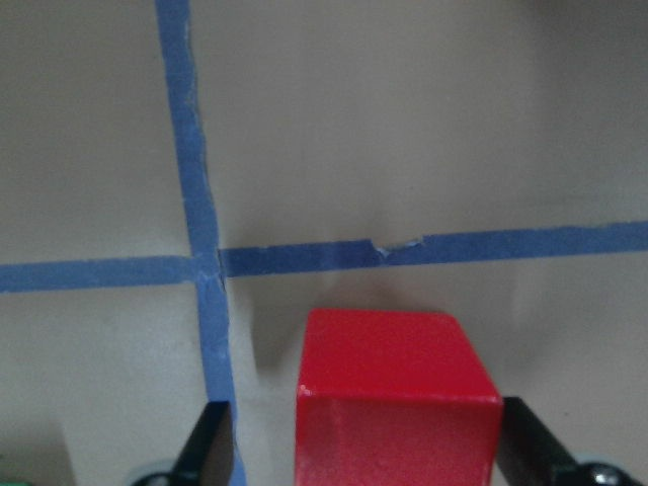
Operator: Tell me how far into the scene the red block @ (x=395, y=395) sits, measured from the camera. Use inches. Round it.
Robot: 4 inches
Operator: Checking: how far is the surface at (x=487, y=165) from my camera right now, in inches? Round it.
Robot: 6 inches
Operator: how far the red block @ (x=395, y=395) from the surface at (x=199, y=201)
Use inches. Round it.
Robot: 3 inches
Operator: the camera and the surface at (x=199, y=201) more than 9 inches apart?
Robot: no
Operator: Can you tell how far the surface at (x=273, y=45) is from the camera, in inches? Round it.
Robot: 5 inches
